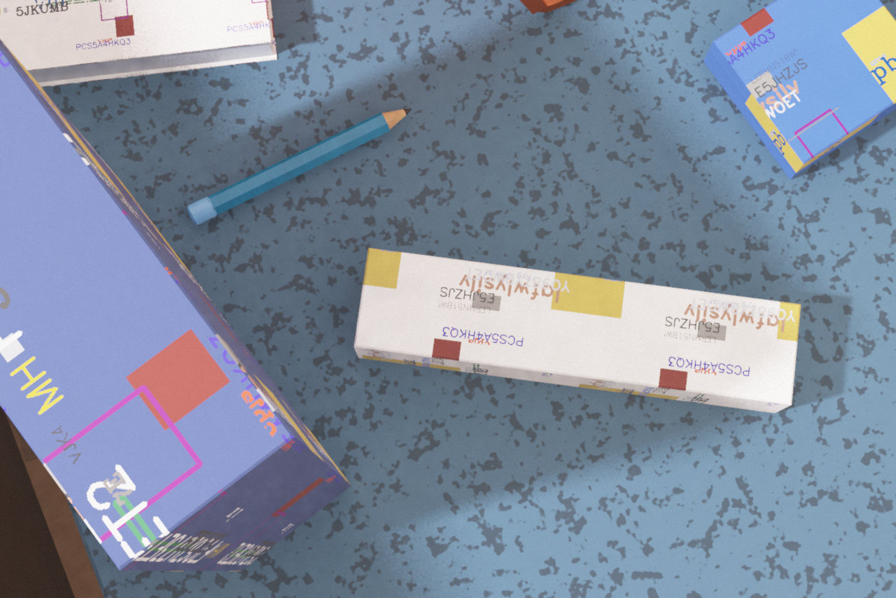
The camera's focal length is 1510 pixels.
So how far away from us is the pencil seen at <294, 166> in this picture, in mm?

About 704 millimeters

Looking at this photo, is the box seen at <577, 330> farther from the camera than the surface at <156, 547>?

Yes

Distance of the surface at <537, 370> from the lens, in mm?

About 661 millimeters

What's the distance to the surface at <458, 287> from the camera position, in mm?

About 667 millimeters

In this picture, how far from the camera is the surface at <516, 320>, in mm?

About 664 millimeters

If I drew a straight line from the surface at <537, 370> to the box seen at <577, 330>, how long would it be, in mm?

About 25 millimeters

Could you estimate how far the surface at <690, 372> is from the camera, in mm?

About 660 millimeters

